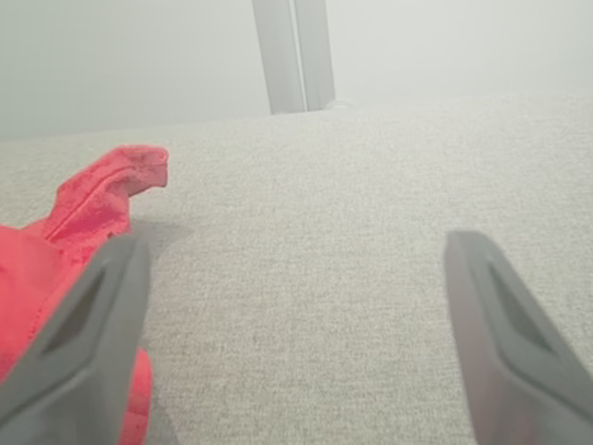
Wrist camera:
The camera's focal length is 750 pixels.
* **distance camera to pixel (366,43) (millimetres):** 719
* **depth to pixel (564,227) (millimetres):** 323
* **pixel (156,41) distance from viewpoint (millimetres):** 717
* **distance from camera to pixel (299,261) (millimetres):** 325
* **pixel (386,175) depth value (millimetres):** 378
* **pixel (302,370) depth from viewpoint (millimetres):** 270
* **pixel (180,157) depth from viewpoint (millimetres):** 427
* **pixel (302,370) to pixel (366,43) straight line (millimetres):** 507
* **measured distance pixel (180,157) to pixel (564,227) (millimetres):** 214
